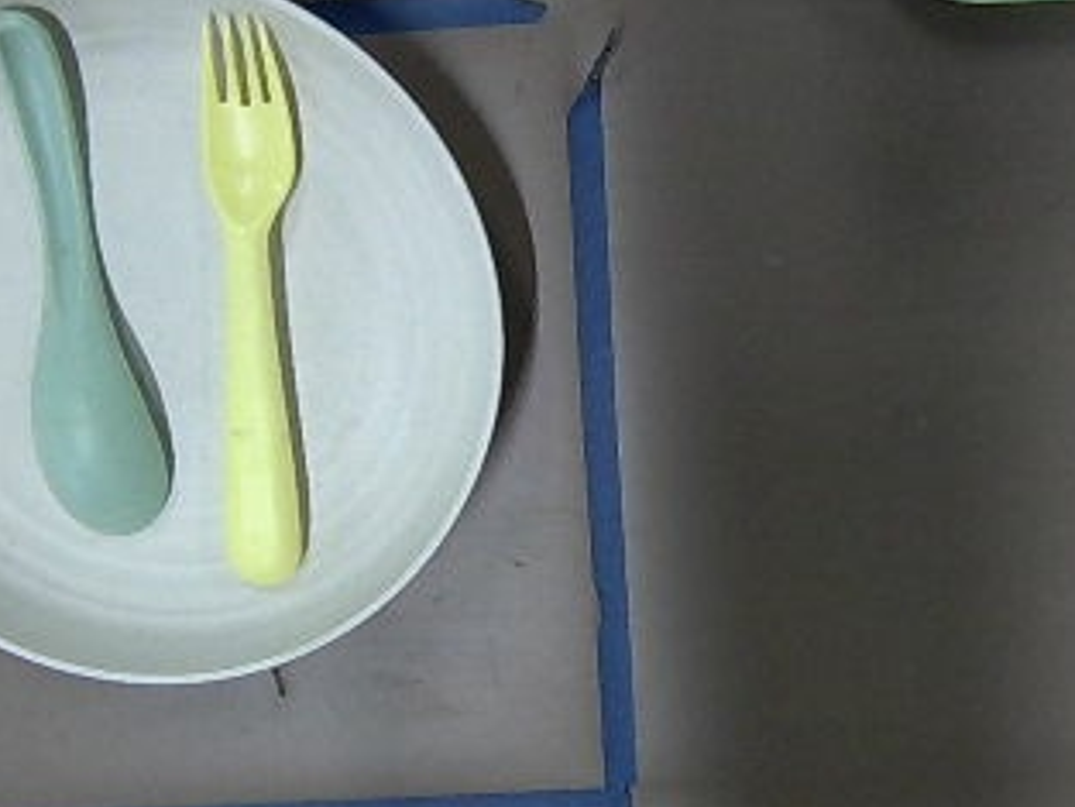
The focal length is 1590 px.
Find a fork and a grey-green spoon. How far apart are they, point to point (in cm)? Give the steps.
Fork: pixel (249, 97), depth ≈ 42.9 cm
Grey-green spoon: pixel (94, 430), depth ≈ 45.5 cm
Difference in the image plane ≈ 10.4 cm
Depth difference = 45.5 - 42.9 = 2.6 cm
Distance = √(difference in the image plane² + depth difference²) = √(10.4² + 2.6²) = 10.7 cm
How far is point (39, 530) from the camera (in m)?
0.464
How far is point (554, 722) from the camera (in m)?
0.477
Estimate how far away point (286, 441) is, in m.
0.451
